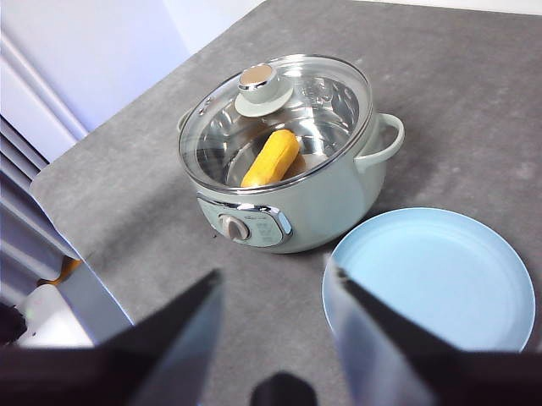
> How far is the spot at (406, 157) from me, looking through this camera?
534 mm.
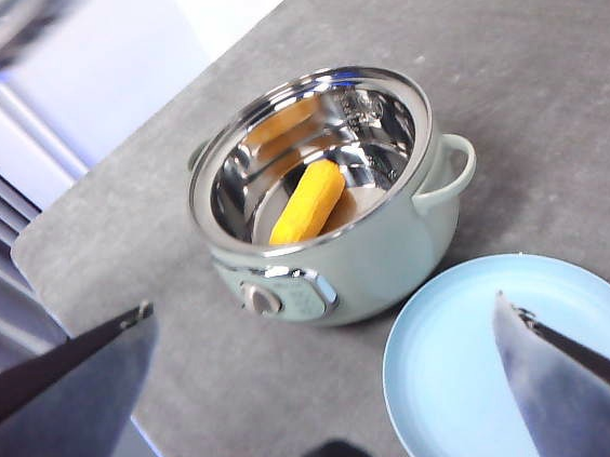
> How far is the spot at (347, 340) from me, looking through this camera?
459 mm.
